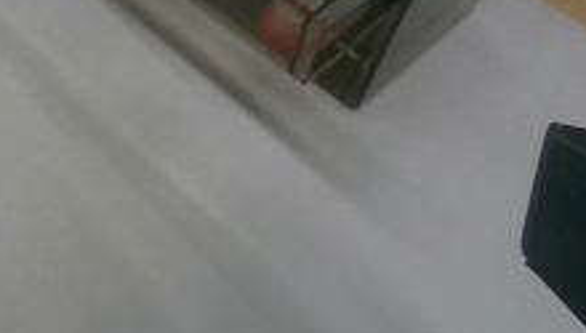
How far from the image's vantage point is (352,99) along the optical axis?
0.29 meters

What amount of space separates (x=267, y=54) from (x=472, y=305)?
0.432 ft

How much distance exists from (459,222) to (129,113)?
0.16m

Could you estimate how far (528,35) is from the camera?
36.9cm

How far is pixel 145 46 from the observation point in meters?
0.29

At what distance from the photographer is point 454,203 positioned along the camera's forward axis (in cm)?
28.0

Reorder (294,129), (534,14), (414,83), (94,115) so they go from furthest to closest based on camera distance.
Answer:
(534,14) → (414,83) → (294,129) → (94,115)

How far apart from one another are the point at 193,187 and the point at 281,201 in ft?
0.13

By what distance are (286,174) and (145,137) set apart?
0.218ft

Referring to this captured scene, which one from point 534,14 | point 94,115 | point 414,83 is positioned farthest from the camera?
point 534,14

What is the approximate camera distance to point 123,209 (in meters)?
0.24

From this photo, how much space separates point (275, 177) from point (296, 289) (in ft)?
0.17

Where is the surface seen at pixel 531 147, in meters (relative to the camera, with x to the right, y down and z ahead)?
(0.117, -0.010, 0.314)

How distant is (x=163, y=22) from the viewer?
0.30m

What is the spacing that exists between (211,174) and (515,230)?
137 millimetres

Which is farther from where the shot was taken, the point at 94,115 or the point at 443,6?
the point at 443,6

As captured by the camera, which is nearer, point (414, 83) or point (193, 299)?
point (193, 299)

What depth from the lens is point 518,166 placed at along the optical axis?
0.993 feet

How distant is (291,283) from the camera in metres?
0.24

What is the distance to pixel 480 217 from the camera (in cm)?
27.9

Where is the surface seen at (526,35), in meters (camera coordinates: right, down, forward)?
(0.138, -0.079, 0.369)

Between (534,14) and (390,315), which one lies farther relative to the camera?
(534,14)

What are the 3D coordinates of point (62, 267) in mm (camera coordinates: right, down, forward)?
(-89, 39, 216)
